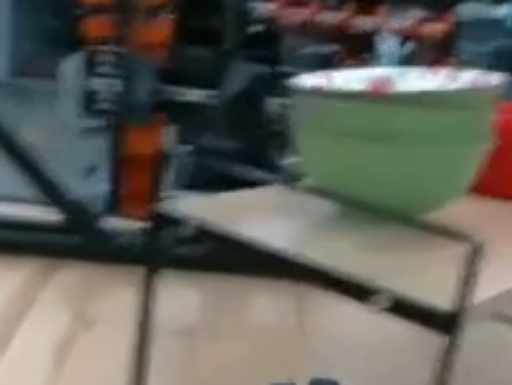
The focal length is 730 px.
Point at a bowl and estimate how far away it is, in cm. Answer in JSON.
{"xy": [388, 121], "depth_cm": 37.5}
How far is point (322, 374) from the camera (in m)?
0.575
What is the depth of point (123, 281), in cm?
71.9
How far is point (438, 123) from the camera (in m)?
0.373
